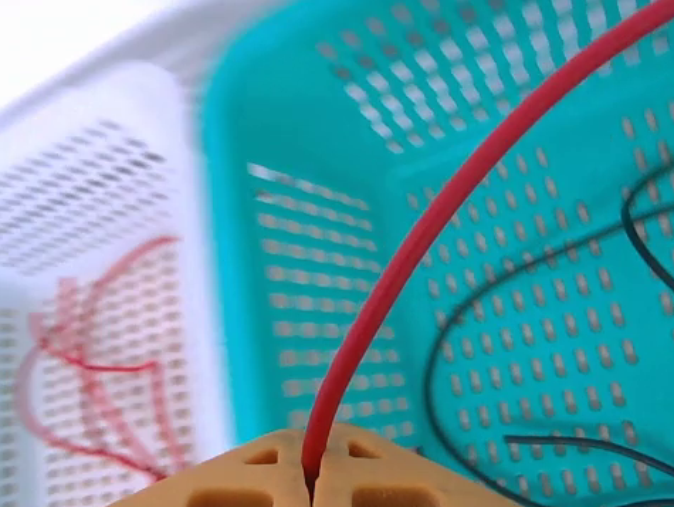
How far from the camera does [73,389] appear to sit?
13.94 inches

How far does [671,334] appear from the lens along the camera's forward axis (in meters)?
0.22

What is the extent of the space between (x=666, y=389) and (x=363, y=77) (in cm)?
17.0

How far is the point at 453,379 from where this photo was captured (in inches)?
10.02

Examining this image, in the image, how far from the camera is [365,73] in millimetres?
228

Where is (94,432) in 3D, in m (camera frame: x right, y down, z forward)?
(-0.151, 0.111, 0.339)

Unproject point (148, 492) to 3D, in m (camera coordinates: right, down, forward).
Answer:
(-0.024, 0.030, 0.069)

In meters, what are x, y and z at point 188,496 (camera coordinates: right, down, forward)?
(-0.019, 0.030, 0.069)

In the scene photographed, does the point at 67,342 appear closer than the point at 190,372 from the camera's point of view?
No

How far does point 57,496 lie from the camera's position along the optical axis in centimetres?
34.2

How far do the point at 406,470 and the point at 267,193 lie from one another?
156 mm

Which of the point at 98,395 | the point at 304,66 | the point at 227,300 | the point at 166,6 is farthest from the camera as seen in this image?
the point at 98,395

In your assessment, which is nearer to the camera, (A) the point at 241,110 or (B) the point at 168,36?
(A) the point at 241,110

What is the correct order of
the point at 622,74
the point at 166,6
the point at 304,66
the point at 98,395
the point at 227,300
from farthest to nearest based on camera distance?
the point at 98,395
the point at 166,6
the point at 622,74
the point at 304,66
the point at 227,300

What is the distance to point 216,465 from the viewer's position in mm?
77

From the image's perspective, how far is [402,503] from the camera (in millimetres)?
73

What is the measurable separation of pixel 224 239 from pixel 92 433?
215 mm

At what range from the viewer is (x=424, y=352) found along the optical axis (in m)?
0.26

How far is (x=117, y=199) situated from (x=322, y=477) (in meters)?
0.26

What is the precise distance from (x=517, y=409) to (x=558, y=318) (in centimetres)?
4.2

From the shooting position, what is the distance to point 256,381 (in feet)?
0.60

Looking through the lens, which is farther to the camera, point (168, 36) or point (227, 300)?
point (168, 36)

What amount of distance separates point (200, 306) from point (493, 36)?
15.2cm
